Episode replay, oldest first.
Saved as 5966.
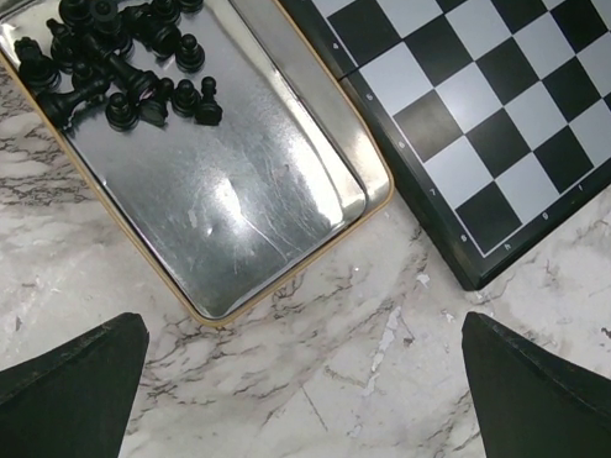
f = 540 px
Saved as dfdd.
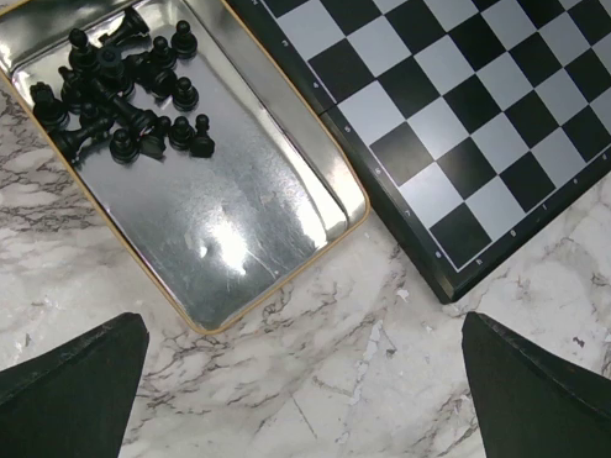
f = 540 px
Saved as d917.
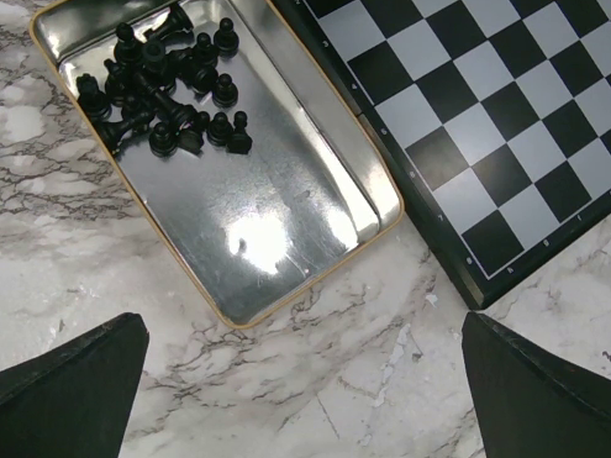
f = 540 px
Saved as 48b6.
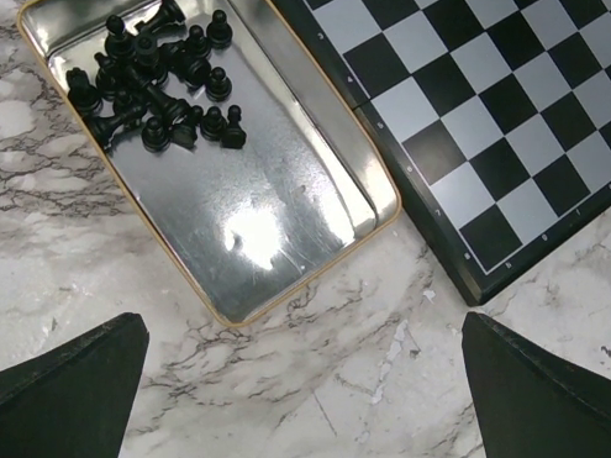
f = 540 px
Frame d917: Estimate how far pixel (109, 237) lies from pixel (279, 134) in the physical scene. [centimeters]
12 cm
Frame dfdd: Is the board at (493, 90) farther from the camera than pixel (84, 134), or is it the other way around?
The board at (493, 90)
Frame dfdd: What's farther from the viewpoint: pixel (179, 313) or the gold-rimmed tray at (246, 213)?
The gold-rimmed tray at (246, 213)
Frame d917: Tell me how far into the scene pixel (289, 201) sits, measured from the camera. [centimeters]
33 cm
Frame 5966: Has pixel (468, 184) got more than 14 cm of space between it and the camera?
Yes
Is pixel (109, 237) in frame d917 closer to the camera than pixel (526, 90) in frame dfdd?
Yes
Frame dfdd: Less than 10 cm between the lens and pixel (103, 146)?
No
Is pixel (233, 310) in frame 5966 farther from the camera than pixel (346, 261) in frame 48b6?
No
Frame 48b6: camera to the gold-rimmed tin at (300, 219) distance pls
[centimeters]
32 cm
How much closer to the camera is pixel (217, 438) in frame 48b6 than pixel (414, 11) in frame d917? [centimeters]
5 cm
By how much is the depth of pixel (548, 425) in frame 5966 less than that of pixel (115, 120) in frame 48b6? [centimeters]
22 cm
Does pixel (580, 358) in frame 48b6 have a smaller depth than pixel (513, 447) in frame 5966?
No
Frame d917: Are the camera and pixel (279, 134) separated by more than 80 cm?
No
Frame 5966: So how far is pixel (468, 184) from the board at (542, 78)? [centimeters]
8 cm
